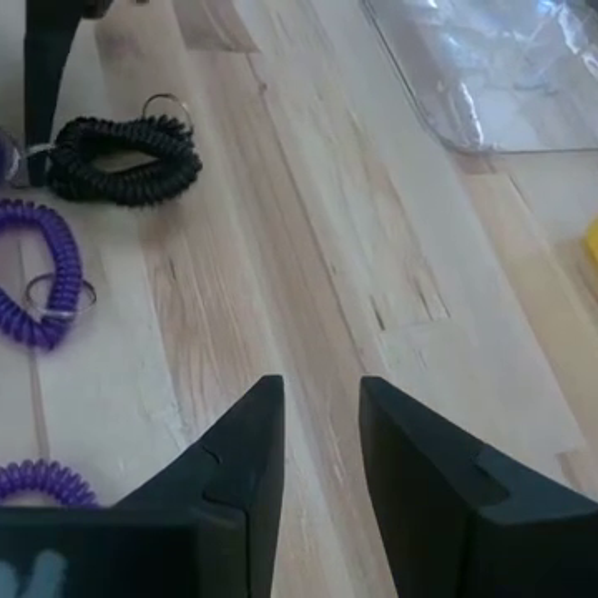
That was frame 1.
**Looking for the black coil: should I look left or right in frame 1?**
left

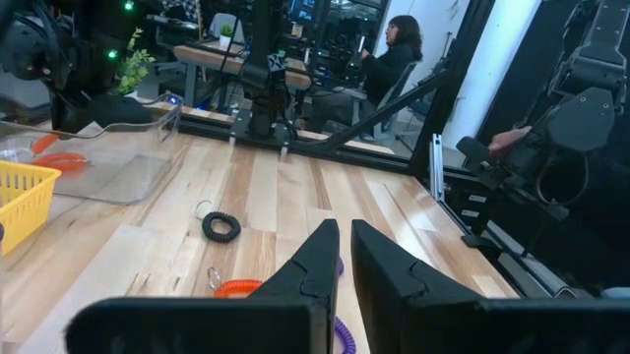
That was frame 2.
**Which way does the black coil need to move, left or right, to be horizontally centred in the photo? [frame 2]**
right

